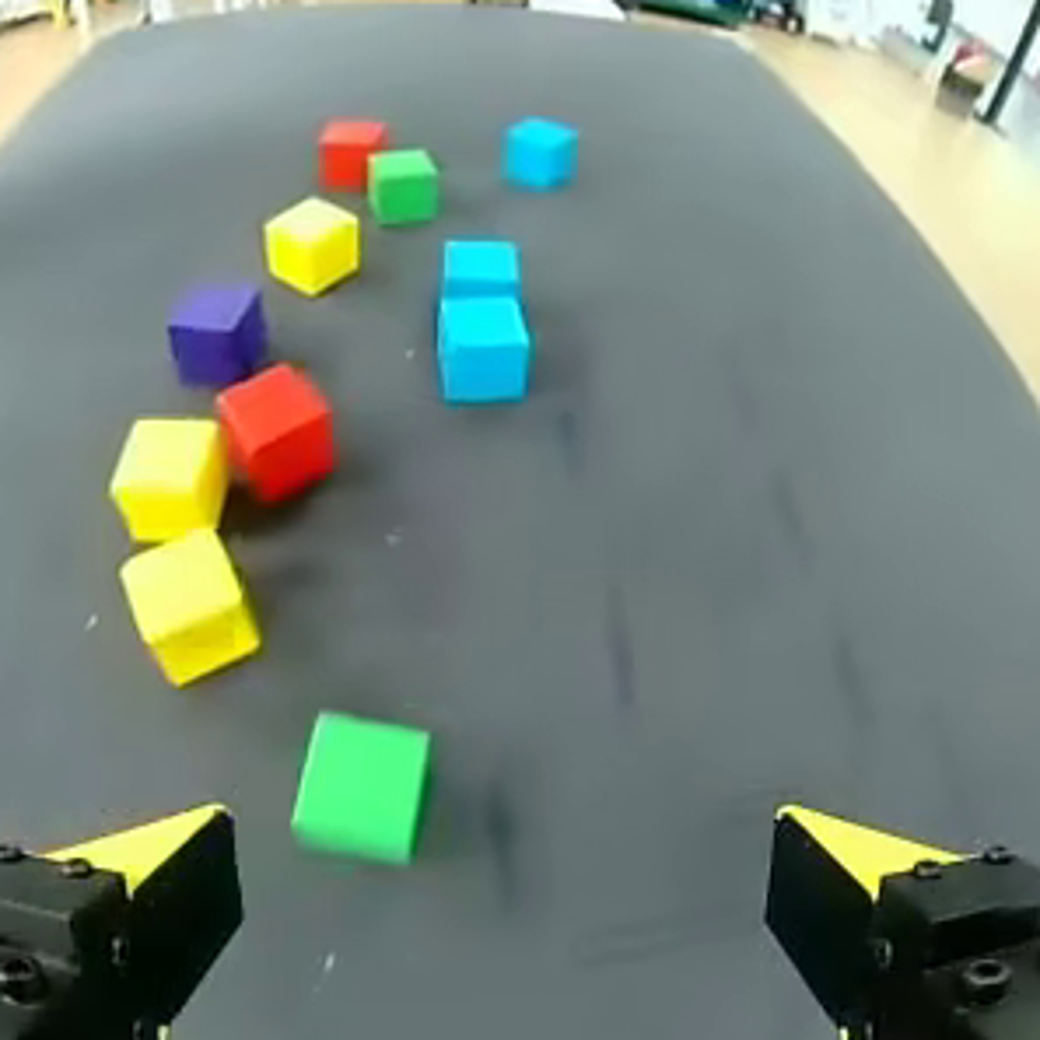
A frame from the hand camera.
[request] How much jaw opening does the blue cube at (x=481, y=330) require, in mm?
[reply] about 34 millimeters
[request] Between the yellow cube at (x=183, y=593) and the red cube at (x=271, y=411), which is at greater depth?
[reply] the red cube
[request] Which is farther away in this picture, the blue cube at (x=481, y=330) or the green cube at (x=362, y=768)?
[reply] the blue cube
